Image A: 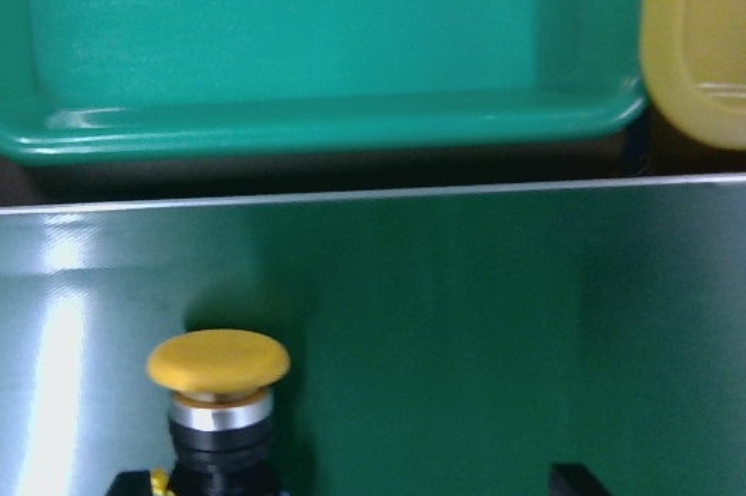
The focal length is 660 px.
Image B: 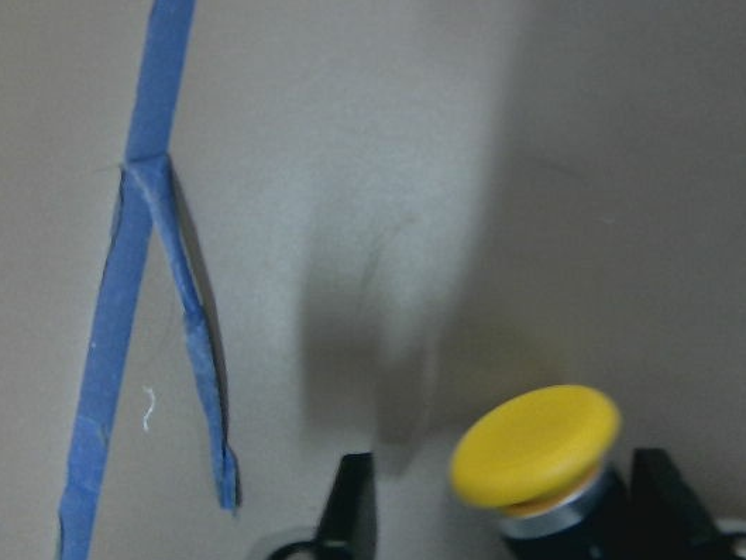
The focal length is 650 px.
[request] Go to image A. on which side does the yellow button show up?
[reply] left
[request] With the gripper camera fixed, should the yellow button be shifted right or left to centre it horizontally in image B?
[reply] left
